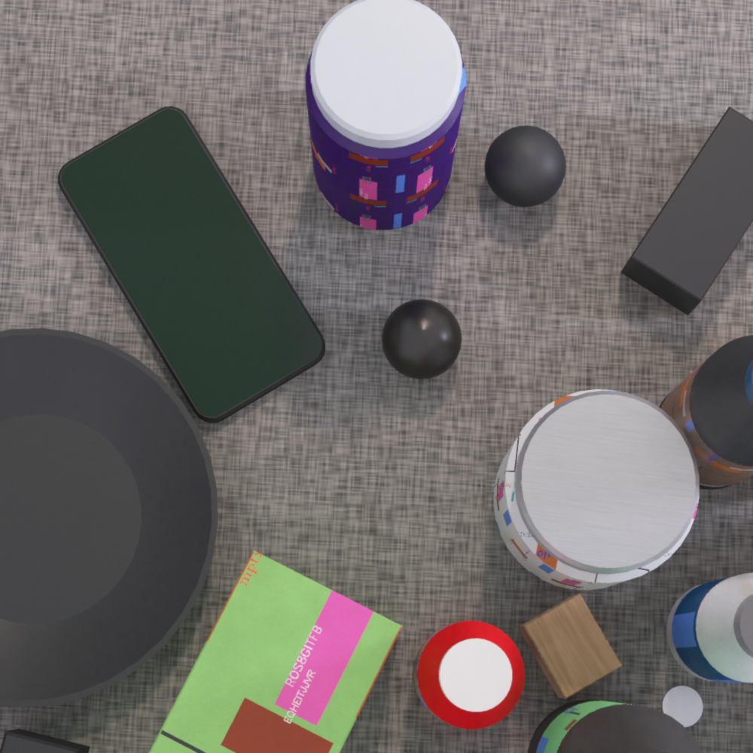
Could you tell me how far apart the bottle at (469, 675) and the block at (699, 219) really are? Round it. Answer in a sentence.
The segment joining the bottle at (469, 675) and the block at (699, 219) has a length of 26 cm.
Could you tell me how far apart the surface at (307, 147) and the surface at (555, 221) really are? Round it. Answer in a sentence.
The segment joining the surface at (307, 147) and the surface at (555, 221) has a length of 13 cm.
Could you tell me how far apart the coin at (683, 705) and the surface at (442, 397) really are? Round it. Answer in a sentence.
The segment joining the coin at (683, 705) and the surface at (442, 397) has a length of 19 cm.
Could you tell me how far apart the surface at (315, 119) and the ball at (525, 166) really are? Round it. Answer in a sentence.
The segment joining the surface at (315, 119) and the ball at (525, 166) has a length of 13 cm.
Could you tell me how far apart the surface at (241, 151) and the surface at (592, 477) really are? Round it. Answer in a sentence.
The segment joining the surface at (241, 151) and the surface at (592, 477) has a length of 26 cm.
